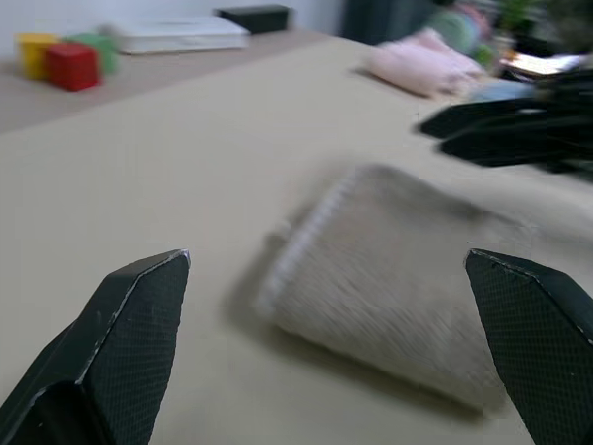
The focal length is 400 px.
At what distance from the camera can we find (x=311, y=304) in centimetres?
17.6

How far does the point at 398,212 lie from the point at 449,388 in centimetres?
10.9

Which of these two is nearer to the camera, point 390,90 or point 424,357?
point 424,357

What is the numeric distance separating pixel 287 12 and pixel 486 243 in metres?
0.692

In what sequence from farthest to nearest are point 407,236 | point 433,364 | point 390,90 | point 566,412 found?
1. point 390,90
2. point 407,236
3. point 433,364
4. point 566,412

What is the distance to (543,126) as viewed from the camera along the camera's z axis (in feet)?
0.774

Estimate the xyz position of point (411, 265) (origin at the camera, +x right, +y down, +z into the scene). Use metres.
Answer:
(0.059, 0.022, 0.201)

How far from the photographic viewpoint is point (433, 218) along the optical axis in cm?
24.0

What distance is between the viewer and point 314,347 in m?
0.187

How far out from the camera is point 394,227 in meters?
0.226

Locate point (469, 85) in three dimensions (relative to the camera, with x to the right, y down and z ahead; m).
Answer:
(0.264, -0.210, 0.604)

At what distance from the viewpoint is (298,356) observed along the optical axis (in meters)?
0.181

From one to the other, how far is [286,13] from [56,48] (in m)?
0.481

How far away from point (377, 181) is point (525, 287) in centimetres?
19.0

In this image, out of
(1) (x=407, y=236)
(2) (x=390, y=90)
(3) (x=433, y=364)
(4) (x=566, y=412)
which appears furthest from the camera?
(2) (x=390, y=90)

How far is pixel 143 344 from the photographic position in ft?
0.235

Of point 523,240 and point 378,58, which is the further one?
point 378,58

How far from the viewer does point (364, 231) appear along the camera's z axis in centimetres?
22.0

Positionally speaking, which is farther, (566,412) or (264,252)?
(264,252)

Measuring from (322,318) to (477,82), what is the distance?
23.51 inches

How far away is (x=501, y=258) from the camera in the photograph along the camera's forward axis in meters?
0.090

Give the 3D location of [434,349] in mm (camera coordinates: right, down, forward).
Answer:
(58, 53, 164)

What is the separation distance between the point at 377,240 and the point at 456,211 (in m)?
0.070
